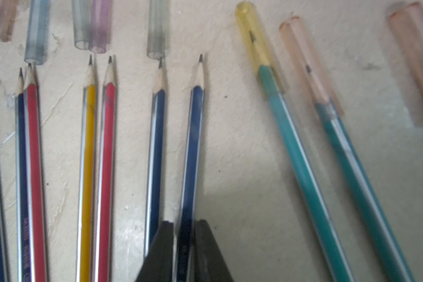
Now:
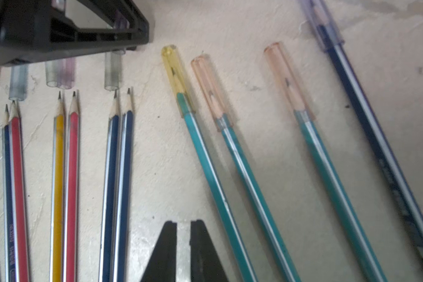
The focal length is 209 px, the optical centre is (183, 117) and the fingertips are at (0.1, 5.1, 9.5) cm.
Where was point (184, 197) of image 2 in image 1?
[260, 205]
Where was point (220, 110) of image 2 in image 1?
[325, 93]
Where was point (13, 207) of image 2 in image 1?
[28, 197]
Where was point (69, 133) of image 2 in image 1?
[103, 110]
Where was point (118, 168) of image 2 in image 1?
[165, 160]
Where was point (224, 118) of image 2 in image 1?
[331, 105]
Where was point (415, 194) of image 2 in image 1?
out of view
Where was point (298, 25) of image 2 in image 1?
out of view
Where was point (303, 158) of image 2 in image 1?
out of view
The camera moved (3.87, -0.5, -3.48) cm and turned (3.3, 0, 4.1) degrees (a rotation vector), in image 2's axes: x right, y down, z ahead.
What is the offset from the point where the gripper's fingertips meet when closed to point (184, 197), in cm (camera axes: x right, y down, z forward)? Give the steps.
Match in image 1: (260, 205)
Lens distortion: small
Without the rotation = (260, 205) rotated by (-3.3, 0, -4.1) degrees = (269, 214)
Disparity in x = 269 - 184 = 85 px
Pixels from centre = 269 - 183 = 86 px
Depth = (focal length × move right - pixels from centre × move ahead) / disparity = (209 × 3.87 - 86 × (-3.48)) / 85 = (808.83 - (-299.28)) / 85 = 1108.11 / 85 = 13.0 cm
Right of the camera ≈ 0.0 cm
Down from the camera ≈ 4.7 cm
From the fingertips = (right, down, depth) - fingertips = (0.0, 4.7, 13.0) - (0.1, 5.1, 9.5) = (-0.1, -0.4, 3.5) cm
Would the fingertips close on that exact spot? no
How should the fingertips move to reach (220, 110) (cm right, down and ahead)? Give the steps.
Match in image 1: (325, 93)
Lens distortion: small
Without the rotation = (325, 93) rotated by (-3.3, 0, -4.1) degrees = (322, 95)
Disparity in x = 322 - 220 = 102 px
Pixels from centre = 322 - 183 = 139 px
Depth = (focal length × move right - pixels from centre × move ahead) / disparity = (209 × 3.87 - 139 × (-3.48)) / 102 = (808.83 - (-483.72)) / 102 = 1292.55 / 102 = 12.7 cm
Right of the camera = (x - centre x) × depth / focal length = (220 - 183) × 12.7 / 209 = 2.2 cm
Down from the camera = (y - centre y) × depth / focal length = (110 - 117) × 12.7 / 209 = -0.4 cm
From the fingertips = (right, down, depth) - fingertips = (2.2, -0.4, 12.7) - (0.1, 5.1, 9.5) = (2.1, -5.5, 3.2) cm
Would the fingertips close on that exact spot? no
